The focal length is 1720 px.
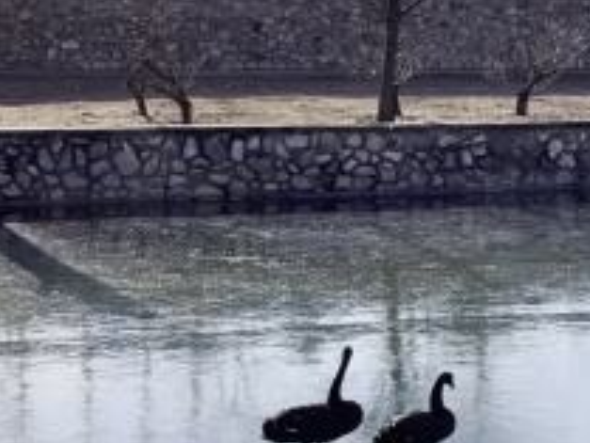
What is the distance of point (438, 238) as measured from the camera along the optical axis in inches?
545

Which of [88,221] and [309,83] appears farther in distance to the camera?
[309,83]

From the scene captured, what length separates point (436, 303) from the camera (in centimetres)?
1082

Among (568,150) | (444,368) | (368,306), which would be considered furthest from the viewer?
(568,150)

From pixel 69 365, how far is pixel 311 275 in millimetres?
3165

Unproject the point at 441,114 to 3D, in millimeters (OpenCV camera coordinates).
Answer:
(1902, -1399, 22417)

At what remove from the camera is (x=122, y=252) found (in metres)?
13.1

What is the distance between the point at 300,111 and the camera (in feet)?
73.7

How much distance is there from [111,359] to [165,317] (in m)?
1.19

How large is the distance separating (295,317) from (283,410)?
289 centimetres

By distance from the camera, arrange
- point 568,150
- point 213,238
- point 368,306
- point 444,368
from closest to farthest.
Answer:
1. point 444,368
2. point 368,306
3. point 213,238
4. point 568,150

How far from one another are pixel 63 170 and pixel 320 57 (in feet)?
36.4

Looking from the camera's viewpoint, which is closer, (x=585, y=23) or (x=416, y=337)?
(x=416, y=337)

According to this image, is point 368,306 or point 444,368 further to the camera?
point 368,306

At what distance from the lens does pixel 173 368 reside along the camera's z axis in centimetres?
906

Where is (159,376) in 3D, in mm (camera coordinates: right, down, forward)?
(-671, 781, 8859)

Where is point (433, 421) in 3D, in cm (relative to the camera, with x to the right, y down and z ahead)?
(54, 79, 677)

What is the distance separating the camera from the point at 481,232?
14187 millimetres

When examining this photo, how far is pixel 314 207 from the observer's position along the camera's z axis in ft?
52.4

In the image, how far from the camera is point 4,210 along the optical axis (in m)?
15.6

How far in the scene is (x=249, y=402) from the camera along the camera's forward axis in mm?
8245

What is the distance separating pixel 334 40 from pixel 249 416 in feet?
61.8

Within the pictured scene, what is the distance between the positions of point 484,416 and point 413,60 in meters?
18.8
